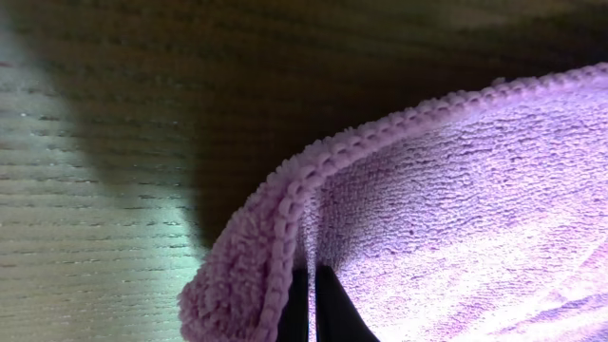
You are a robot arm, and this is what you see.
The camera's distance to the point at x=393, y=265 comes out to 103 millimeters.
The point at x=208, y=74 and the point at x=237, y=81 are 5 millimeters apart.
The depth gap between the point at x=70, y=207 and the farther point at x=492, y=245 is 53 millimeters.
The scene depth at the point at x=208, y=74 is 50 millimeters.
